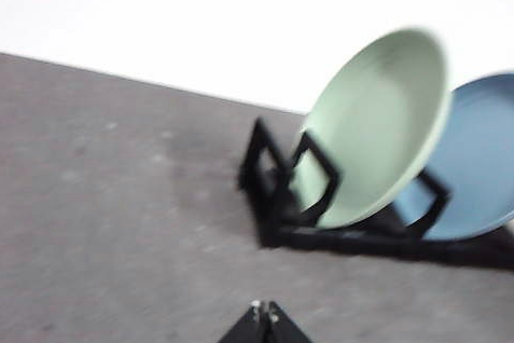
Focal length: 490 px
end effector approach distance the green plate at (377, 119) ... 0.370 m
the rack at (283, 224) horizontal side vs hand ... right
the green plate at (377, 119) horizontal offset from tool tip ... right by 0.111 m
